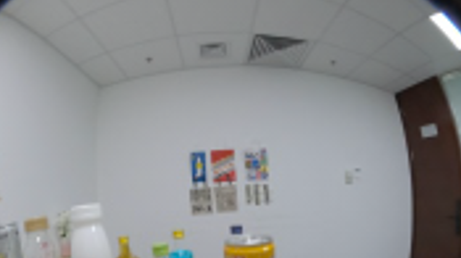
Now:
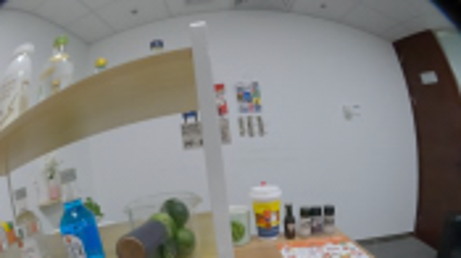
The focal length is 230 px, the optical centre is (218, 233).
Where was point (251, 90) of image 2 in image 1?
[259, 157]
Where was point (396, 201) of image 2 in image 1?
[390, 257]
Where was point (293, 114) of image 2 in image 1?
[297, 182]
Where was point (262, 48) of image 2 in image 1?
[271, 112]
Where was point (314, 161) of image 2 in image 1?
[315, 227]
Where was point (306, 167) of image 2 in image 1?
[307, 233]
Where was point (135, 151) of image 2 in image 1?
[144, 211]
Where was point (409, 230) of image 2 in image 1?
out of view
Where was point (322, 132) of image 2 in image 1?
[323, 199]
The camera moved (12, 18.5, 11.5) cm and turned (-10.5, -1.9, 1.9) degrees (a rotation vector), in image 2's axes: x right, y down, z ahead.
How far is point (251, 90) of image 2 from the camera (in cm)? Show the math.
Match in image 1: (259, 157)
Lens distortion: too large to triangulate
Depth by eye ≈ 169.2 cm
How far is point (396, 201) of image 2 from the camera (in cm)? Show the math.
Match in image 1: (390, 257)
Lens distortion: too large to triangulate
Depth by eye ≈ 198.8 cm
